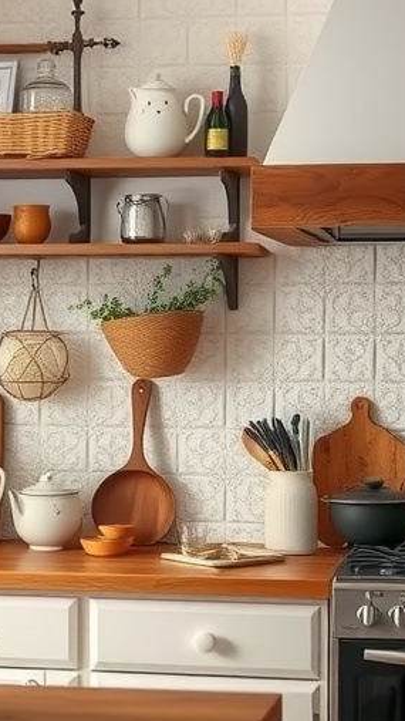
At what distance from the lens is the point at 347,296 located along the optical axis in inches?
186

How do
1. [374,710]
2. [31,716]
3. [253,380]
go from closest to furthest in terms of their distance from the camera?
[31,716]
[374,710]
[253,380]

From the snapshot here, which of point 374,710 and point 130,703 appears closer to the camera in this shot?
point 130,703

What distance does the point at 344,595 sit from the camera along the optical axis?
4069 millimetres

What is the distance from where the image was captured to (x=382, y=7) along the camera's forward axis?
436 cm

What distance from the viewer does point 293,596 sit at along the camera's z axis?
13.5 ft

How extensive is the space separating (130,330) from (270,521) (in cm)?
62

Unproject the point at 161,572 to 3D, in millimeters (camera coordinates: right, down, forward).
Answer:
(-99, 508, 4234)

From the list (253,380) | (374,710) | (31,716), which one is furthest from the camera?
(253,380)

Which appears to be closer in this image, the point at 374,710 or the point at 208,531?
the point at 374,710

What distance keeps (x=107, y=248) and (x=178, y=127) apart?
37 centimetres

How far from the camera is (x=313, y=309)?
4.75 m

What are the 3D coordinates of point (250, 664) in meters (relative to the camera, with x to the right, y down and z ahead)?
(0.11, 0.72, 4.15)

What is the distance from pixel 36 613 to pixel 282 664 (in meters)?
0.61

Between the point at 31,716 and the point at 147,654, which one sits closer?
the point at 31,716

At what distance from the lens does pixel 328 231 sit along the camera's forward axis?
449cm

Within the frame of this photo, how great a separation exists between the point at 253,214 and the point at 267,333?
2.09ft

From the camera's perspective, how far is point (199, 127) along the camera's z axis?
4713 millimetres

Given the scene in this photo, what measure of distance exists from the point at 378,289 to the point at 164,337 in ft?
1.94

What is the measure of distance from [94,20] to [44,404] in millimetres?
1060

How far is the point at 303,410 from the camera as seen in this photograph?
4758mm

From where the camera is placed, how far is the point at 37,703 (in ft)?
8.72

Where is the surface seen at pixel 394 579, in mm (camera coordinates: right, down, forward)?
(438, 499, 4036)
